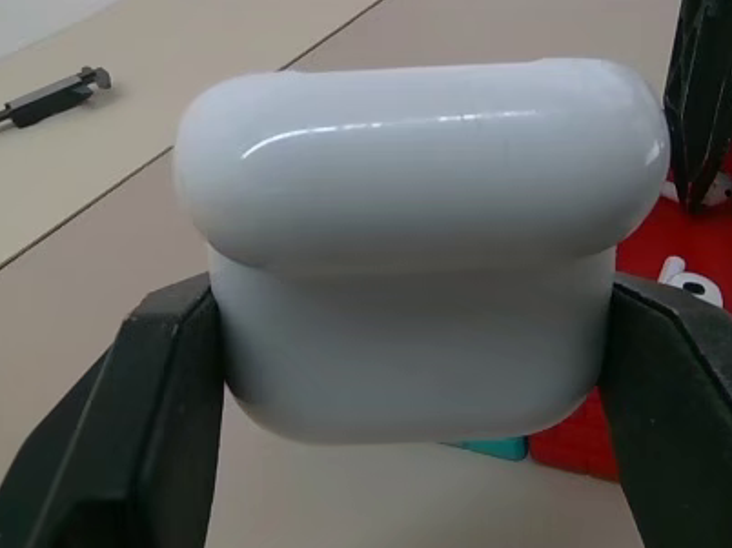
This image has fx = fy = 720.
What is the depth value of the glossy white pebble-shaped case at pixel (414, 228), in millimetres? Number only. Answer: 73
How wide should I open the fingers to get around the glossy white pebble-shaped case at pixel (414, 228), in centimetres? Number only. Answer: 4.6
